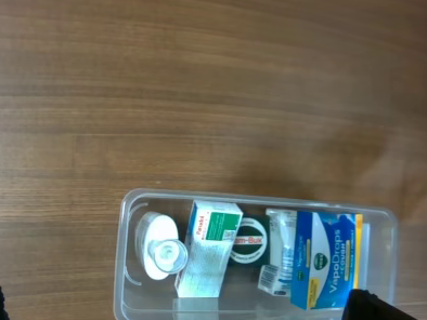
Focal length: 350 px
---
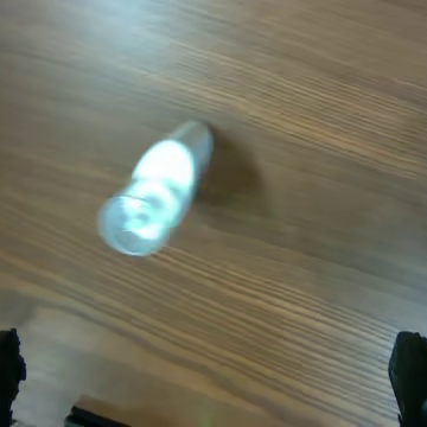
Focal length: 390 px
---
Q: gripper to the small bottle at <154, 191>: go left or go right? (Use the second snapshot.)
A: Left.
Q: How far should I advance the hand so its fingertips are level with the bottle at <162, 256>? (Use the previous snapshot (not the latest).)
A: About 20.8 cm, forward only.
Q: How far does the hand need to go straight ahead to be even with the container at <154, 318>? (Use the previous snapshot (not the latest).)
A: About 24.2 cm along the axis.
